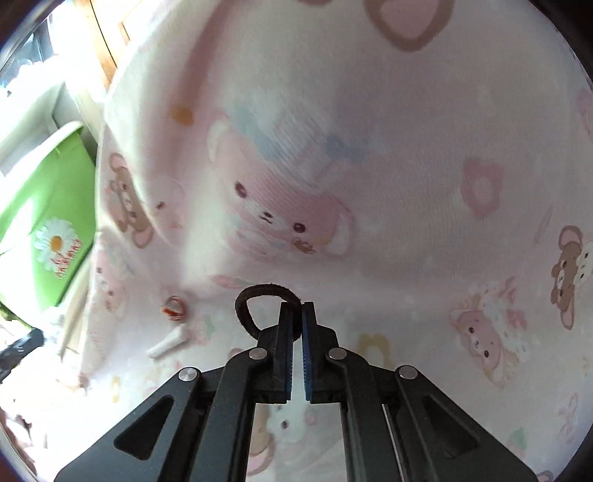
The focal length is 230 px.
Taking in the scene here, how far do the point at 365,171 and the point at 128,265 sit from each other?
253mm

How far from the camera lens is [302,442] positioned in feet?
0.33

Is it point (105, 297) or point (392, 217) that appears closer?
point (392, 217)

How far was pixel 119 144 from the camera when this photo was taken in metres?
0.14

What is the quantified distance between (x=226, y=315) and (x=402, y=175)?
0.17m

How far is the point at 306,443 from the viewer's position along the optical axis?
0.326 ft

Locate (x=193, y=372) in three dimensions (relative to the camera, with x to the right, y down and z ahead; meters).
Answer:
(-0.035, 0.041, 0.063)

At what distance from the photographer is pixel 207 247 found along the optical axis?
0.13m

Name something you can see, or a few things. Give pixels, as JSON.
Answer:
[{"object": "dark hair band", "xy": [259, 296]}]

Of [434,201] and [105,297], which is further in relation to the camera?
[105,297]

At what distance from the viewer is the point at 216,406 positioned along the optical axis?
49 mm

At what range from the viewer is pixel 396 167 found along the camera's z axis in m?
0.07

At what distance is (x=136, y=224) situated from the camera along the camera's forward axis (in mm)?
186

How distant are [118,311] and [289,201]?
0.816ft

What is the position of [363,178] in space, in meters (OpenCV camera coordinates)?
(0.022, -0.024, 0.072)

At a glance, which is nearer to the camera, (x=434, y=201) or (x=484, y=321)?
(x=434, y=201)

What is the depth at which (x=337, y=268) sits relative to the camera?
0.380 feet

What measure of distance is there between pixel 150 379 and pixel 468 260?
0.26 metres
